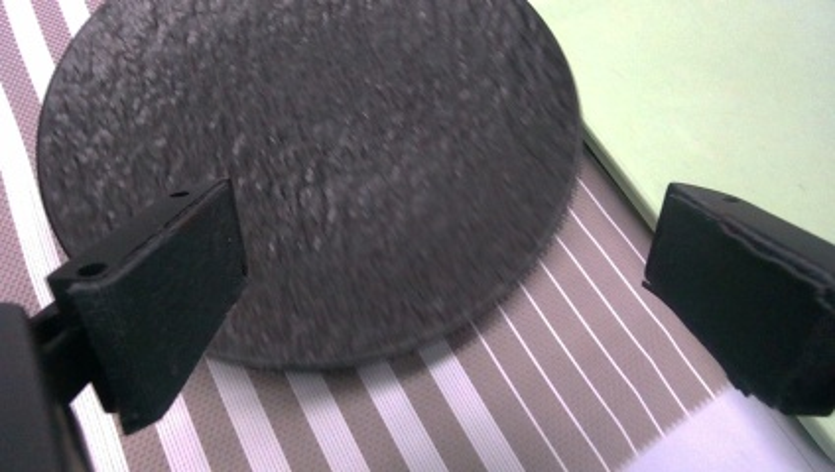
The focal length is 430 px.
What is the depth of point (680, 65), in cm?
20.6
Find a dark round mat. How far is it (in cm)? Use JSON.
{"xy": [306, 166], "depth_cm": 17.2}
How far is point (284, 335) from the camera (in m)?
0.137
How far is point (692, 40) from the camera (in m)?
0.212
